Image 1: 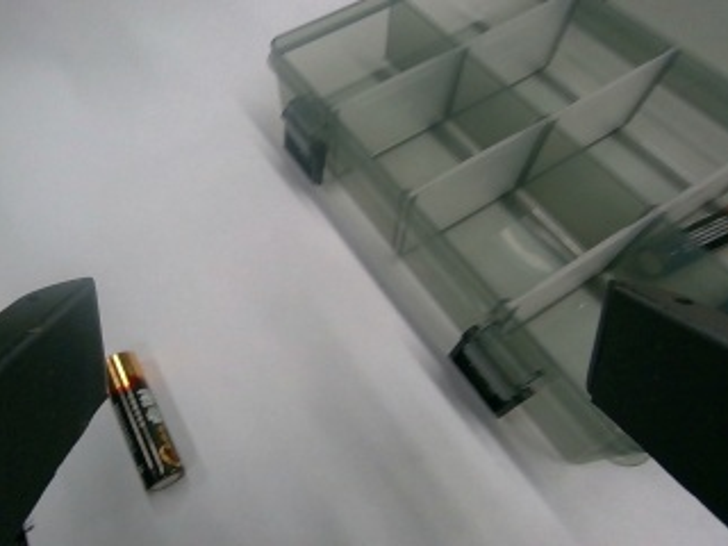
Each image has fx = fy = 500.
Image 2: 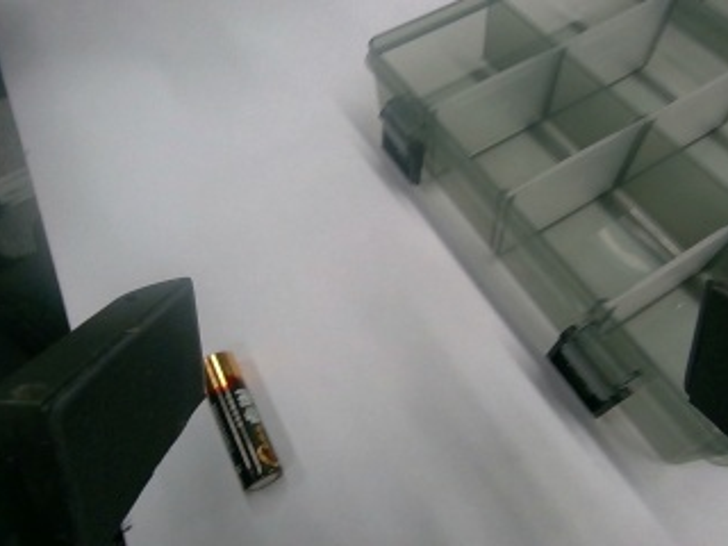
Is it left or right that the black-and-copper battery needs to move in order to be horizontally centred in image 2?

Right.

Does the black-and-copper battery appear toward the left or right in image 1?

Left.

